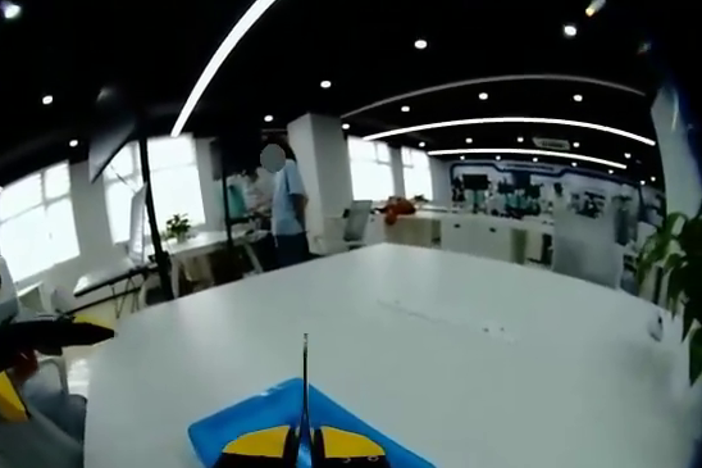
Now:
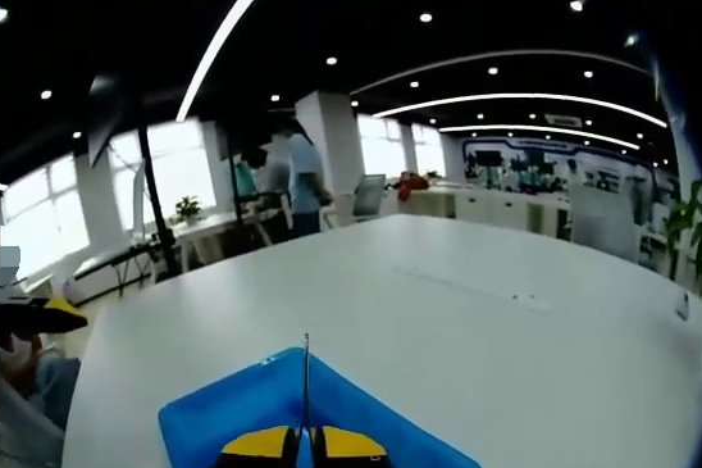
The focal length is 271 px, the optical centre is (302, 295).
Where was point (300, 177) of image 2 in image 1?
[290, 200]
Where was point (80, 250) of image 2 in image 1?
[69, 260]
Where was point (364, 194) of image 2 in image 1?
[351, 218]
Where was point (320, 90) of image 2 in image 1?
[312, 112]
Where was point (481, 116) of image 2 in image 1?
[469, 139]
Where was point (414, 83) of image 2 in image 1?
[405, 108]
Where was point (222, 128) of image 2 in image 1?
[216, 147]
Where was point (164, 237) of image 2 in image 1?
[160, 260]
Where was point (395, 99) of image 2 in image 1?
[385, 122]
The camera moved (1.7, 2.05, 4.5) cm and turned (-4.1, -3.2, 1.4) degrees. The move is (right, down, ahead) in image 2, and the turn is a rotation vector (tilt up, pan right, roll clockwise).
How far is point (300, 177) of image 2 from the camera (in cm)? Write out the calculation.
Match in image 1: (290, 200)
Lens distortion: too large to triangulate
Depth by eye ≈ 176.4 cm
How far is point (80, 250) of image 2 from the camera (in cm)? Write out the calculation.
Match in image 1: (69, 260)
Lens distortion: too large to triangulate
Depth by eye ≈ 308.1 cm
